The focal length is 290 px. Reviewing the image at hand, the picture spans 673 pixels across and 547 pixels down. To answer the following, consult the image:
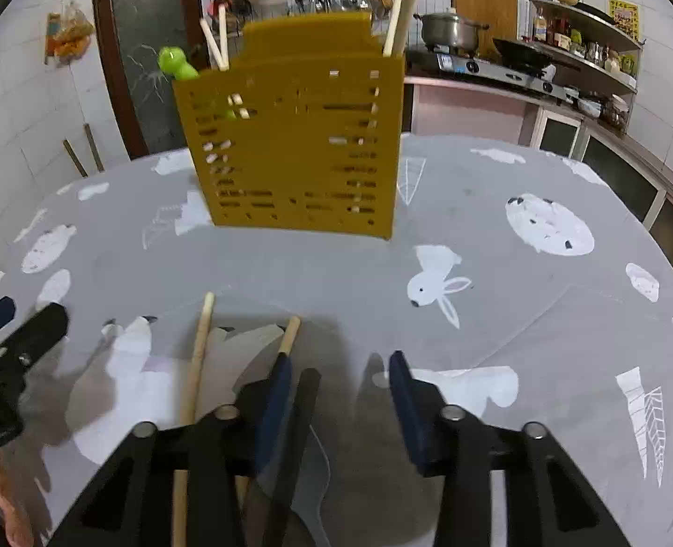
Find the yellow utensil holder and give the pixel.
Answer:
(295,149)

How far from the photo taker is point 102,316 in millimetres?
166

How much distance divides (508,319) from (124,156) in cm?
190.6

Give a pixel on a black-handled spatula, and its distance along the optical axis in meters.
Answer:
[302,425], 0.121 meters

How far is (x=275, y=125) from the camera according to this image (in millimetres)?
160

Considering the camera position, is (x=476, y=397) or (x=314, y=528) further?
(x=476, y=397)

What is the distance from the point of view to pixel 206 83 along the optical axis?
140 millimetres

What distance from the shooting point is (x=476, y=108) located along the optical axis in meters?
0.882

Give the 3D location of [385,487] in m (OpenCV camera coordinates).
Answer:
(0.021, 0.093, 0.099)

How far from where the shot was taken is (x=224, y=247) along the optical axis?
209 millimetres

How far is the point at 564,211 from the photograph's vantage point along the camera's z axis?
0.761 ft

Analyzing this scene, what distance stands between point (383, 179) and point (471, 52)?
1185 millimetres

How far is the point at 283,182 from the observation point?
0.192 m

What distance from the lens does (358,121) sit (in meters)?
0.152

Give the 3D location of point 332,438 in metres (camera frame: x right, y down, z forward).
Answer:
(-0.002, 0.075, 0.117)

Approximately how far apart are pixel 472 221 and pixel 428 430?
191 millimetres

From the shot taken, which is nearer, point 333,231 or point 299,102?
point 299,102

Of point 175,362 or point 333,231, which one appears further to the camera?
point 333,231

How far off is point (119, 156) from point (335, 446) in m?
1.894
